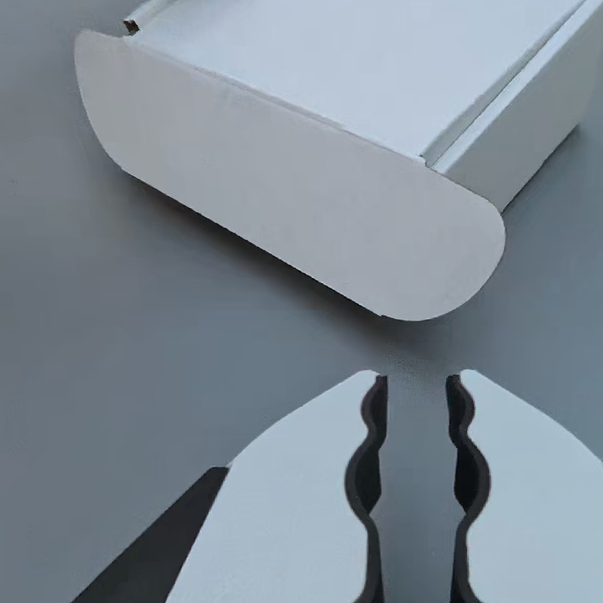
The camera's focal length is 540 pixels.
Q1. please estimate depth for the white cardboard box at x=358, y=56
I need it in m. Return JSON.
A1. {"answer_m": 0.211}

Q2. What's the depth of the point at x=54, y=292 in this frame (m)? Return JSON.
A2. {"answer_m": 0.269}

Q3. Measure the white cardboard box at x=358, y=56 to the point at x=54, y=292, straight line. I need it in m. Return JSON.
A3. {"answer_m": 0.161}

